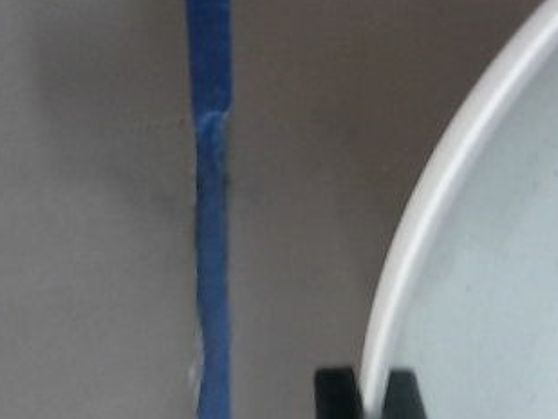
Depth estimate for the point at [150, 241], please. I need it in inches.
8.6 in
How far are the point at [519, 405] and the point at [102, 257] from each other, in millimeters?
108 mm
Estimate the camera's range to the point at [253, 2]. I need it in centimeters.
19.6 cm
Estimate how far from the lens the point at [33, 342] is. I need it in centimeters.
22.5 cm
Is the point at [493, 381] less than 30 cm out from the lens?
Yes
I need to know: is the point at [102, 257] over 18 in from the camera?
No
